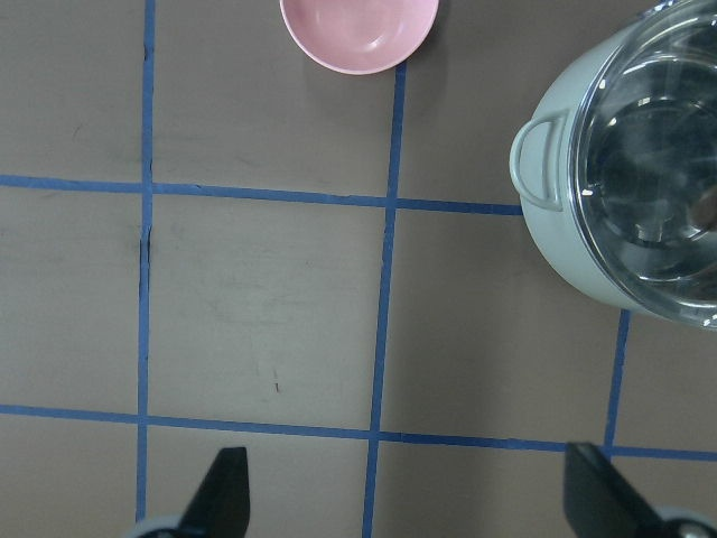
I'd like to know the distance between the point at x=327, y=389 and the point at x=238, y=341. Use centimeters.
The distance is about 10.2 centimeters.
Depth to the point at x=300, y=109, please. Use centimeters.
About 49.3 centimeters from the camera.
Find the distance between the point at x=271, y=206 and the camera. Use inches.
It's 19.8 inches away.
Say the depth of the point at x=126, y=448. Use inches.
Estimated at 21.1 inches.
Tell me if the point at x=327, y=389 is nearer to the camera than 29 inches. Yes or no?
Yes.
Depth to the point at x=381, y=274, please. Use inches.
The camera is 20.1 inches from the point at x=381, y=274.
